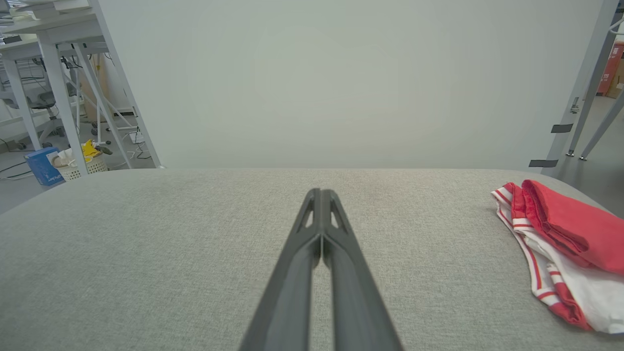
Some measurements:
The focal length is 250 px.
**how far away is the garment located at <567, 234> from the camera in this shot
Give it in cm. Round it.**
It's about 22 centimeters away.

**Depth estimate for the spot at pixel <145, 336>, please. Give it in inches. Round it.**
The depth is 8 inches.

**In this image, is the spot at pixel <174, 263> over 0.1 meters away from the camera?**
yes

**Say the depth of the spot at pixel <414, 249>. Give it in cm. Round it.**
27 centimeters from the camera.

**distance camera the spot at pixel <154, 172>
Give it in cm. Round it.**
54 centimeters from the camera.

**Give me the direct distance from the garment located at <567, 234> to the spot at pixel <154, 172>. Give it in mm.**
About 678 millimeters, straight-line.

